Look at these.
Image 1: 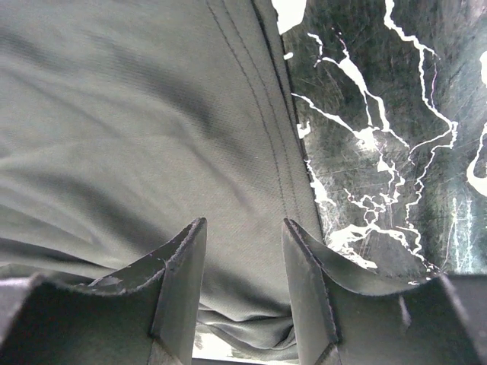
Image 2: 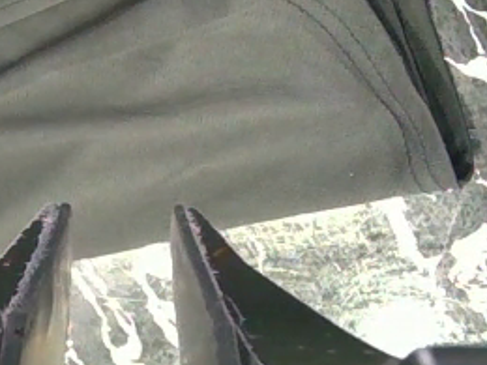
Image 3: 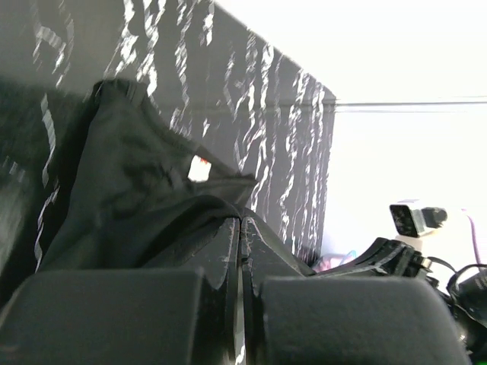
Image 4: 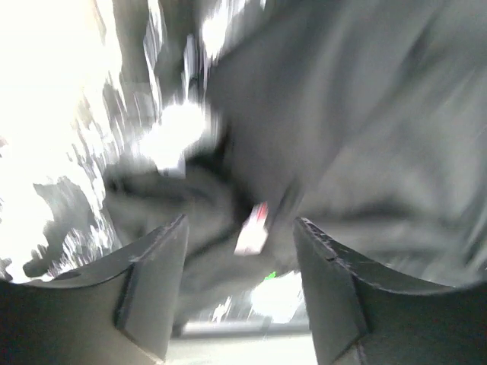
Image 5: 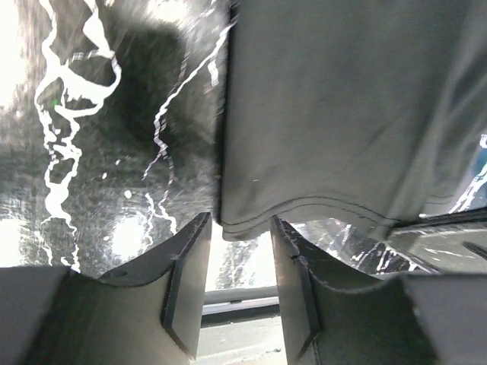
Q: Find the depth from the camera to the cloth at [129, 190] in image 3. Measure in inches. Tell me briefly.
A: Maybe 9.2 inches.
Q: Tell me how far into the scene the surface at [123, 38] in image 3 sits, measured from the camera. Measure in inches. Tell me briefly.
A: It's about 8.7 inches away.
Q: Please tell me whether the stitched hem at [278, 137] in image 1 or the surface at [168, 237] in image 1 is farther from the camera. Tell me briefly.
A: That would be the surface at [168, 237] in image 1.
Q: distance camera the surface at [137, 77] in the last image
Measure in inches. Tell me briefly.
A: About 4.8 inches.
